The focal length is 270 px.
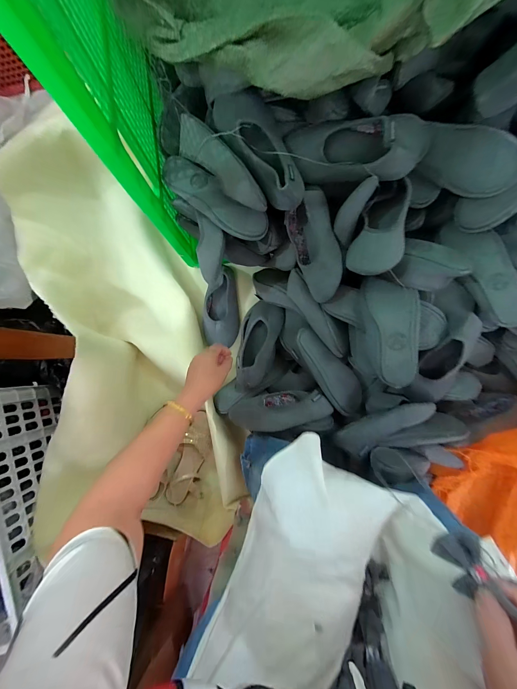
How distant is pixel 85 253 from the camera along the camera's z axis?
31.29 inches

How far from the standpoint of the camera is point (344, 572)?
0.304 metres

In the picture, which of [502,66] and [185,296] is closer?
[502,66]

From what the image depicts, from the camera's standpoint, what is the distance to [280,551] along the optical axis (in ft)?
1.030

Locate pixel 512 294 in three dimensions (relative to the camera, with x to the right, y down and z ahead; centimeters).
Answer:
(48.6, -9.5, 50.7)

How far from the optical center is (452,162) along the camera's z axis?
51.3cm

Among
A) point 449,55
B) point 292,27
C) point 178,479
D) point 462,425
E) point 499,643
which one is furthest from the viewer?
point 178,479

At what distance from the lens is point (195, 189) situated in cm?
53.7

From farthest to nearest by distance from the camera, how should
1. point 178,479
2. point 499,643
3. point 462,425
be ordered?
point 178,479, point 462,425, point 499,643

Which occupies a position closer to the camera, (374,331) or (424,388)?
(374,331)

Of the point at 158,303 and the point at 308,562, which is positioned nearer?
the point at 308,562

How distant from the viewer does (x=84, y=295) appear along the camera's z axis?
741 millimetres

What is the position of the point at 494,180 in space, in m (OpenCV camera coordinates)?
(0.440, -0.306, 0.493)

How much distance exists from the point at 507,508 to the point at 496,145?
2.487 ft

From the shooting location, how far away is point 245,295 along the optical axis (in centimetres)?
78.2

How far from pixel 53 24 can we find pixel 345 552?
2.154 ft

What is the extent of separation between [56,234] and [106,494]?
808 mm

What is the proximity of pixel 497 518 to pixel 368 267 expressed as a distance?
2.182 feet

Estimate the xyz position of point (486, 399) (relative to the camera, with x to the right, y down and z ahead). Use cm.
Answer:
(59.0, 14.1, 68.6)

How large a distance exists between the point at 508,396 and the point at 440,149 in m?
0.581

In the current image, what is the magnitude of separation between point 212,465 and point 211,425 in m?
0.147

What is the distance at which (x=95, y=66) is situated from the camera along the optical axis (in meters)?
0.350

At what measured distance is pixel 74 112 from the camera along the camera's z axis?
30.7cm
